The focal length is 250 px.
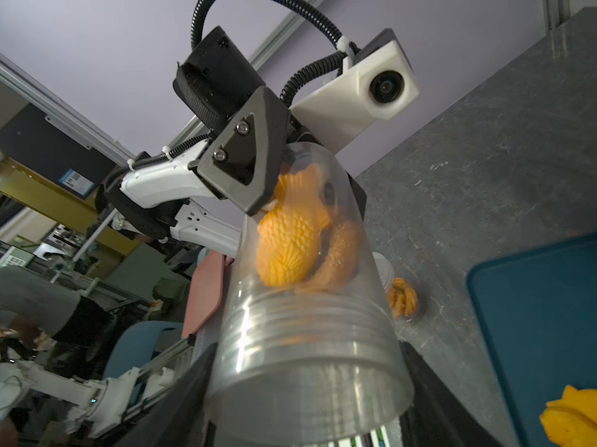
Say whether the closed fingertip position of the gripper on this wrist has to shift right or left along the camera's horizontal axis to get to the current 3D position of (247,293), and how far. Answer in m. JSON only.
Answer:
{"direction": "left", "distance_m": 0.023}

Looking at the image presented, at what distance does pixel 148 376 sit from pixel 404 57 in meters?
1.128

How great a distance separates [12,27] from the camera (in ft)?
1.661

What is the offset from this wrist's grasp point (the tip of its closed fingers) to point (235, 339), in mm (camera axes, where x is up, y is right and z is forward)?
(12, -25, -11)

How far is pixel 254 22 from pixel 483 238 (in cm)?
59.5

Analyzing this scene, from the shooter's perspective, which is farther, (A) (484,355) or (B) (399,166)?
(B) (399,166)

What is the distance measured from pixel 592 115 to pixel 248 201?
23.36 inches

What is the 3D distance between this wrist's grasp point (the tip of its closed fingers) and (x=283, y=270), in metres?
0.033

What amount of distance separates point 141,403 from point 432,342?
88.4 centimetres

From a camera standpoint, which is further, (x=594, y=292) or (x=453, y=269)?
(x=453, y=269)

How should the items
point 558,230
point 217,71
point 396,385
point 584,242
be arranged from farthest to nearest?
point 558,230 → point 584,242 → point 217,71 → point 396,385

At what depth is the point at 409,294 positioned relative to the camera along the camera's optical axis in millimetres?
403

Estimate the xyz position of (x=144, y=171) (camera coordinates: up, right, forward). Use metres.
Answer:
(0.070, -0.218, 0.361)

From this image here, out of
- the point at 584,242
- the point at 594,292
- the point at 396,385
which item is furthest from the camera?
the point at 584,242

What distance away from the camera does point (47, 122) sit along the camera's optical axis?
0.680 m

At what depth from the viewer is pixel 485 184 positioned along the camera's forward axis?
450mm

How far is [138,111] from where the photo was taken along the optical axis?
0.617 metres

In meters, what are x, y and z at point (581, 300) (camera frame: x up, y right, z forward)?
(-0.085, 0.339, 0.291)

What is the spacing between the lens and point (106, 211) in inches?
15.43

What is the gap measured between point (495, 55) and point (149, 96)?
83.1 centimetres

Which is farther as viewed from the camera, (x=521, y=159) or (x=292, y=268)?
(x=521, y=159)

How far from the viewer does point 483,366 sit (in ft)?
1.055

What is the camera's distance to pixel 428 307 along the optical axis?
0.404 metres

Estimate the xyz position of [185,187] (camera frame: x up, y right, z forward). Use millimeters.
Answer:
(46, -151, 341)

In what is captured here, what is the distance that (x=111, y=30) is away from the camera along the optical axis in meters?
0.519

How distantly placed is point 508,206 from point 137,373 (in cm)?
116.3

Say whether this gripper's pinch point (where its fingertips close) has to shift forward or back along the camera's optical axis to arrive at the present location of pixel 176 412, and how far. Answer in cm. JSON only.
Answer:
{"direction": "back", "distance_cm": 2.0}
